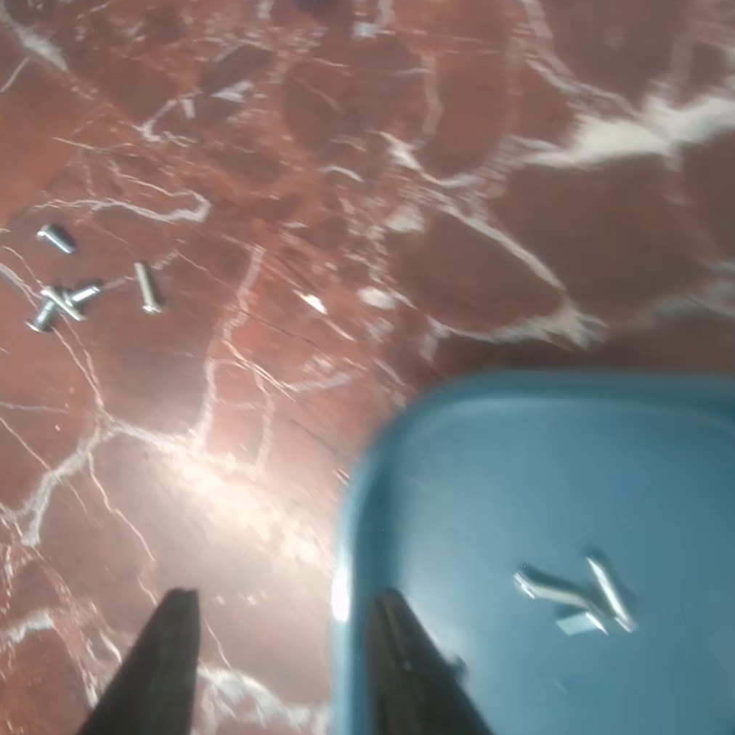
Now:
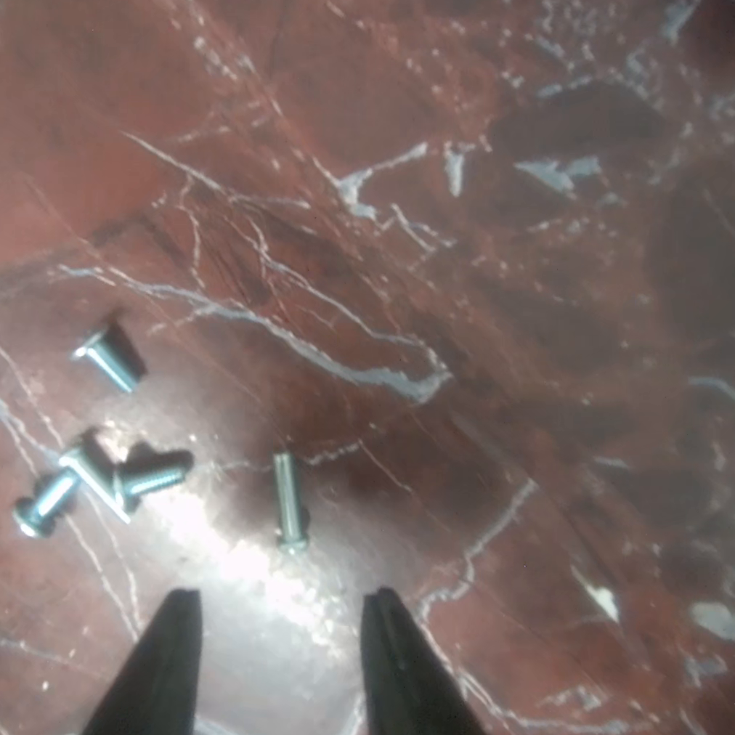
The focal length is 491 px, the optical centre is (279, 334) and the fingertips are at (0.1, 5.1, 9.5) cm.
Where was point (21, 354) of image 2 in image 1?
[24, 252]
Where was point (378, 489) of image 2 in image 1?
[190, 272]
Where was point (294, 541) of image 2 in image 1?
[154, 309]
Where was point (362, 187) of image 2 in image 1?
[150, 128]
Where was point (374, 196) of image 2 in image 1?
[156, 130]
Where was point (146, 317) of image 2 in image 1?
[72, 217]
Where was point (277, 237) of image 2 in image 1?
[121, 162]
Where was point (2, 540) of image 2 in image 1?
[29, 351]
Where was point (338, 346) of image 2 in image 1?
[156, 205]
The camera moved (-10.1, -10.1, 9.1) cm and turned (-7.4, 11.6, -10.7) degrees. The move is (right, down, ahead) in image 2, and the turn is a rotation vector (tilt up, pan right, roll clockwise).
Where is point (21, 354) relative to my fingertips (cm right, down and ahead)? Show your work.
Same point in image 1: (24, 252)
Lens distortion: small
Corrected for the turn = (24, 252) rotated by (7.4, -11.6, 10.7) degrees = (-102, 103)
Shift in y = 103 - 354 = -251 px
Pixels from centre = 103 - 334 = -231 px
Depth = (focal length · move down - pixels from centre · move ahead) / shift = (491 · (-10.1) - (-231) · 9.1) / (-251) = (-4959.1 - (-2102.1)) / (-251) = -2857 / (-251) = 11.4 cm
Right of the camera = (x - centre x) · depth / focal length = (21 - 279) · 11.4 / 491 = -6.0 cm
Down from the camera = (y - centre y) · depth / focal length = (354 - 334) · 11.4 / 491 = 0.5 cm
Offset = (right, down, depth) - fingertips = (-6.0, 0.5, 11.4) - (0.1, 5.1, 9.5) = (-6.1, -4.6, 1.9) cm
Would the fingertips close on that exact spot? no
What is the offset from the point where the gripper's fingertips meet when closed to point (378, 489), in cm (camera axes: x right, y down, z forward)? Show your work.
Same point in image 1: (190, 272)
Lens distortion: small
Corrected for the turn = (190, 272) rotated by (7.4, -11.6, 10.7) degrees = (99, 174)
Shift in y = 174 - 489 = -315 px
Pixels from centre = 174 - 334 = -160 px
Depth = (focal length · move down - pixels from centre · move ahead) / shift = (491 · (-10.1) - (-160) · 9.1) / (-315) = (-4959.1 - (-1456)) / (-315) = -3503.1 / (-315) = 11.1 cm
Right of the camera ≈ 2.2 cm
Down from the camera ≈ 3.3 cm
Offset = (right, down, depth) - fingertips = (2.2, 3.3, 11.1) - (0.1, 5.1, 9.5) = (2.1, -1.8, 1.6) cm
Would the fingertips close on that exact spot? no
